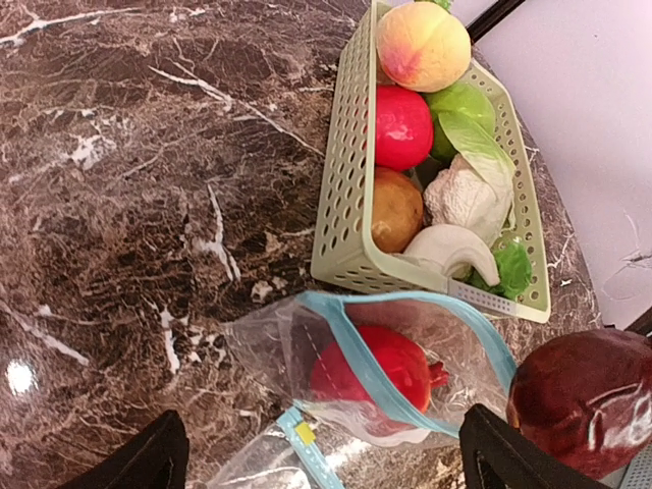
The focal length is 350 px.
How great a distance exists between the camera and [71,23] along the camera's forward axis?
21.7 cm

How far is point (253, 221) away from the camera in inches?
9.71

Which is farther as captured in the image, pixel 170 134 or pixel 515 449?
pixel 170 134

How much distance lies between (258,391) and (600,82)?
2.499ft

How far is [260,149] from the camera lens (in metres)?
0.27

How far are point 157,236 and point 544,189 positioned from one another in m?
0.59

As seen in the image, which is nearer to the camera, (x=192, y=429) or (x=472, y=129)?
(x=192, y=429)

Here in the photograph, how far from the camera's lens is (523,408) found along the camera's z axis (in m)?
0.11

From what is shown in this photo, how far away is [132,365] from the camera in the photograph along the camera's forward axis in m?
0.18

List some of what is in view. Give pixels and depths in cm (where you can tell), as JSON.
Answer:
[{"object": "zip-top bag", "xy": [306, 346]}, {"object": "red fruit", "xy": [400, 365], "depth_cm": 18.4}, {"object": "pale green basket", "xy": [340, 183], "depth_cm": 24.4}]

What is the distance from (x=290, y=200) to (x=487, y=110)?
0.615 feet

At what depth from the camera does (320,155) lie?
0.29 m

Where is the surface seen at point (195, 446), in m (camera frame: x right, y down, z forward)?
(-0.074, 0.122, 0.180)

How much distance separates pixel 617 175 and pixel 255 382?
0.71 meters

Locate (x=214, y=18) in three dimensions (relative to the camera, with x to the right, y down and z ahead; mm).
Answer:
(-104, -229, 292)

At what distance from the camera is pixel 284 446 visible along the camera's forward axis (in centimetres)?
20.5

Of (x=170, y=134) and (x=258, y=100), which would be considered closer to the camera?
(x=170, y=134)

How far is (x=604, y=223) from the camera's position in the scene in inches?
21.05
